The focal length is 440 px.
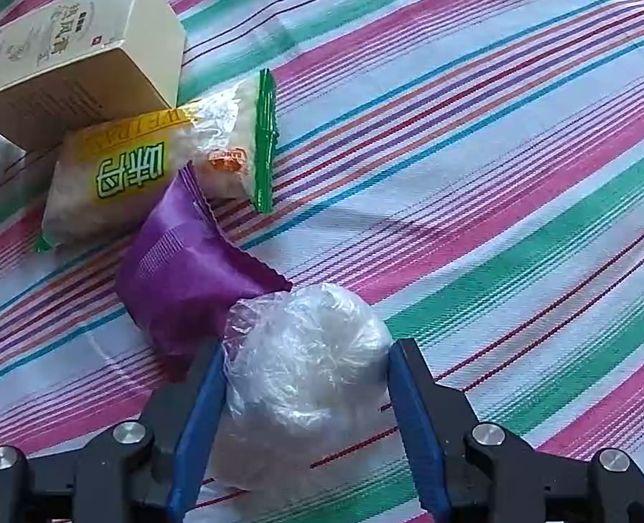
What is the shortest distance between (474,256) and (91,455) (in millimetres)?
127

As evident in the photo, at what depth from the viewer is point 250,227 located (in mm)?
161

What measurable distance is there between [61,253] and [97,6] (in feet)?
0.36

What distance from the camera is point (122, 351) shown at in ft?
0.51

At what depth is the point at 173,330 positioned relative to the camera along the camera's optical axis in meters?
0.12

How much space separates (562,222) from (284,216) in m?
0.10

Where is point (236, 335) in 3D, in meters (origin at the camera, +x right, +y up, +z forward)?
(-0.022, -0.019, 0.113)

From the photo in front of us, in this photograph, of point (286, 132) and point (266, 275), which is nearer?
point (266, 275)

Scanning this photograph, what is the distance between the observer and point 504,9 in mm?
171

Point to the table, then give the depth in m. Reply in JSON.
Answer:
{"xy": [525, 55], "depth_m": 0.164}

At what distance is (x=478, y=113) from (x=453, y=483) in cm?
13.8

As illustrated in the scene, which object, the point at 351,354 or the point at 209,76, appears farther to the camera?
the point at 209,76

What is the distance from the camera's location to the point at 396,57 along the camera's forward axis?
0.17 m

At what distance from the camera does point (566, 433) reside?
12.1 cm

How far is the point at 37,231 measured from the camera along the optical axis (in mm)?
178

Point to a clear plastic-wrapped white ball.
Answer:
(303, 377)

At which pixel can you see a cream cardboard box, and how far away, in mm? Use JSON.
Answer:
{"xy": [81, 62], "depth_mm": 139}

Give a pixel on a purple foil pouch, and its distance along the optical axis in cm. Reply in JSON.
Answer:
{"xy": [185, 280], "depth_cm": 11.9}

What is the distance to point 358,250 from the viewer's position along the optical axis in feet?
0.50

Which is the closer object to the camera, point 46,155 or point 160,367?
point 160,367

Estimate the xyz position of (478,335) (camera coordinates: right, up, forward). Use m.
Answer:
(0.051, -0.024, 0.136)
